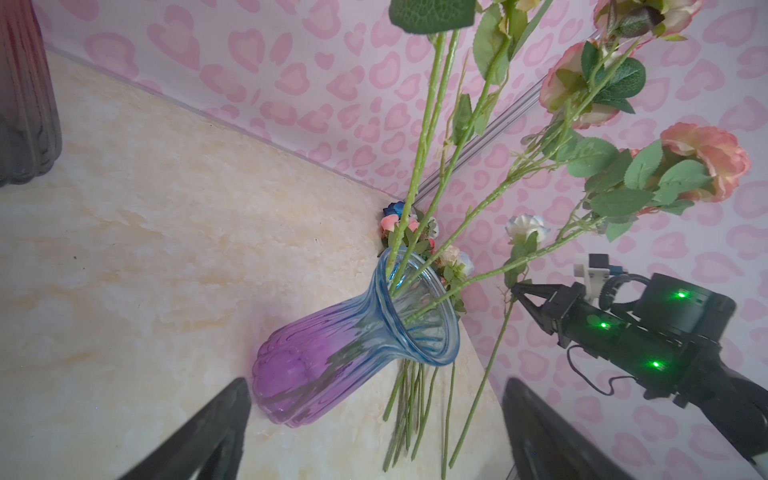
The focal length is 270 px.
If you're looking at the vase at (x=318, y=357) in the image and want to look at the peach-pink flower at (x=556, y=92) next, which way do you shift your gaze, left or right?
=> Right
In standard image coordinates, where y grows downward, which of the vase or the peach-pink flower at (x=556, y=92) has the larger y value?
=> The vase
Suppose something hits the vase on the side opposite the peach-pink flower at (x=556, y=92). Does the vase move left or right in the image?
=> Right
